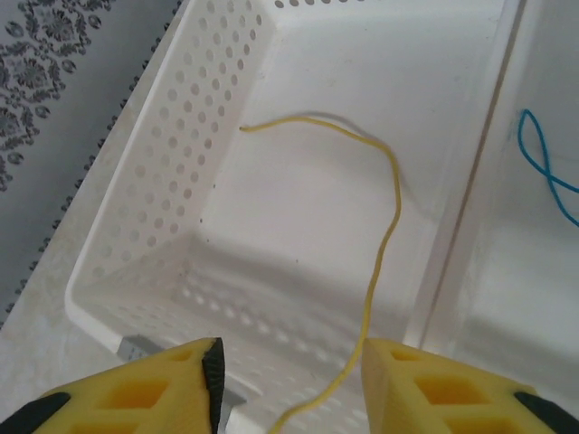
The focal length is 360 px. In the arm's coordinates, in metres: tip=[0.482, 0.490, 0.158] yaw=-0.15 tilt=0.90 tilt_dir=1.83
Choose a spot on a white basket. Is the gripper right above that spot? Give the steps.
White basket: pixel (232, 234)
Going straight down, the gripper lands at: (393, 353)
Offset right in the image ≈ -0.116 m
Offset up in the image ≈ 0.089 m
Image right, in the arm's axes = (cos(yaw), sin(yaw)) = (cos(-0.15), sin(-0.15)) = (0.989, -0.149)
Image up, in the arm's axes = (-sin(yaw), cos(yaw)) = (0.149, 0.989)
Move = offset right × image right + offset up × image up = -0.116 × (0.989, -0.149) + 0.089 × (0.149, 0.989) = (-0.101, 0.105) m
Goal = tip + move = (0.482, 0.490) + (-0.101, 0.105) = (0.381, 0.595) m
Length of the move = √((-0.101)² + 0.105²) = 0.146 m
Lined up (within 0.02 m)? 0.146 ≥ 0.02, so no
